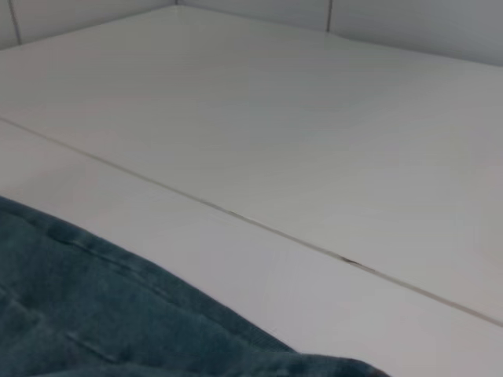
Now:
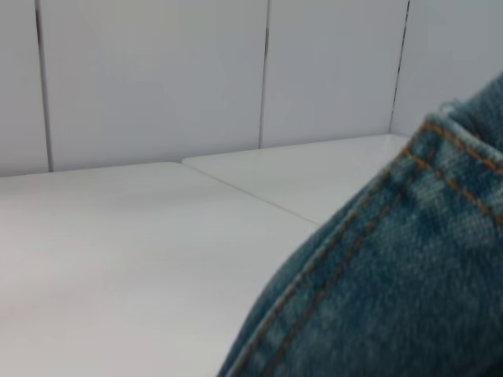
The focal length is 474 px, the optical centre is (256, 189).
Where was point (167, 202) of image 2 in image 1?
out of view
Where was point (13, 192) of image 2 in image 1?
out of view
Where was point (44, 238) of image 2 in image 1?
out of view
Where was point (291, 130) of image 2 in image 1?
[49, 21]
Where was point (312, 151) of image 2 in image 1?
[77, 43]
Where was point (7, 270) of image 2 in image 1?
out of view
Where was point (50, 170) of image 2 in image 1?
out of view
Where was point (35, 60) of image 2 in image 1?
out of view
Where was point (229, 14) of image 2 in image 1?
out of view
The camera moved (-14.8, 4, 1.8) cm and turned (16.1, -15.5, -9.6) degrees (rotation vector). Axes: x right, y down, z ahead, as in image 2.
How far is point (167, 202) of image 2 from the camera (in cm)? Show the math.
Same point in image 1: out of view, so can't triangulate
Estimated depth ~ 58.1 cm
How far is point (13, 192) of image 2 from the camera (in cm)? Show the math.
Same point in image 1: out of view, so can't triangulate
Estimated depth ~ 58.6 cm
